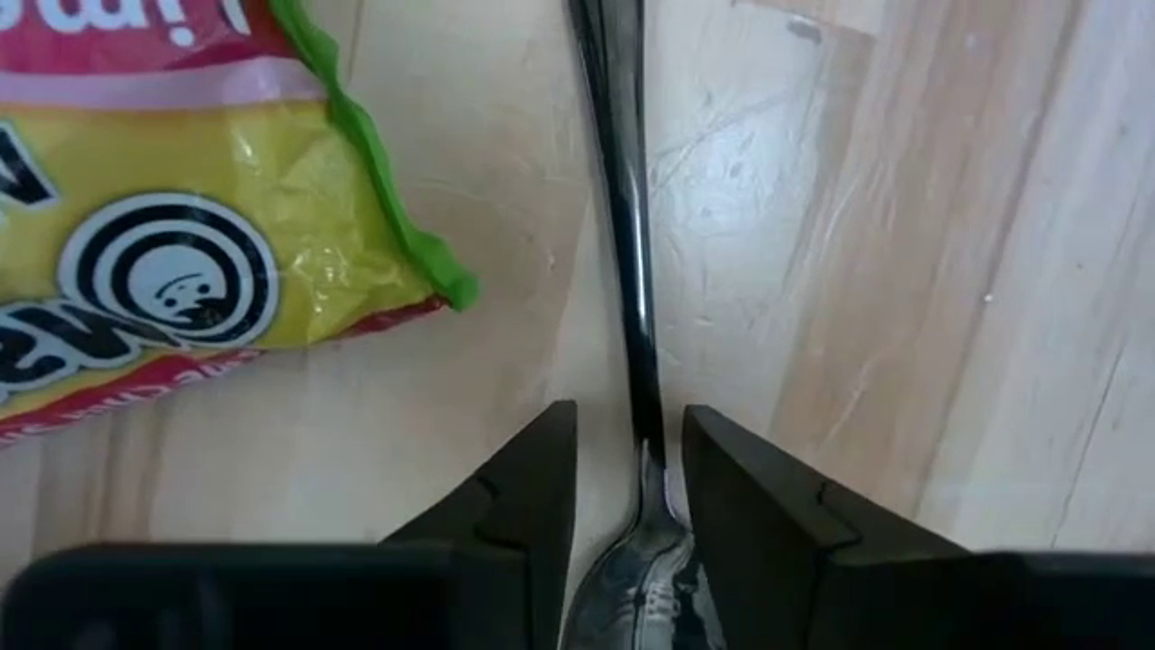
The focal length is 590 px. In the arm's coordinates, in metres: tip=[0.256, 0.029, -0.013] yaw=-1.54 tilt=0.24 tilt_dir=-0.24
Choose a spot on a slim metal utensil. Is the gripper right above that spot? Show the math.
Slim metal utensil: pixel (623, 217)
Spot straight below the gripper: (632, 422)
Gap right in the picture ≈ -0.003 m
Gap up in the picture ≈ 0.038 m
Picture right, in the arm's axes = (cos(yaw), sin(yaw)) = (cos(-1.54), sin(-1.54)) = (0.031, -1.000)
Picture up, in the arm's axes = (-sin(yaw), cos(yaw)) = (1.000, 0.031)
Move = gap right * picture right + gap up * picture up = -0.003 * (0.031, -1.000) + 0.038 * (1.000, 0.031) = (0.038, 0.004) m
Target = tip + move = (0.256, 0.029) + (0.038, 0.004) = (0.294, 0.033) m
Distance to move = sqrt(0.038^2 + 0.004^2) = 0.038 m
Lined up (within 0.02 m)? 0.038 >= 0.02, so no
